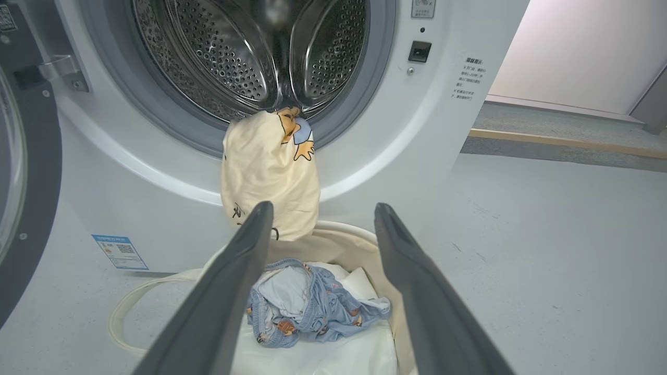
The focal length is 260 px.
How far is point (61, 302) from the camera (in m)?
0.47
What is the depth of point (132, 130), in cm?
33.6
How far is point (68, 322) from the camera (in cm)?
44.7
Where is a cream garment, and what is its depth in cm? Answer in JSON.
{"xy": [266, 172], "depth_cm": 32.9}
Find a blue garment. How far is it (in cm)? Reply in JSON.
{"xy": [312, 308], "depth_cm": 34.7}
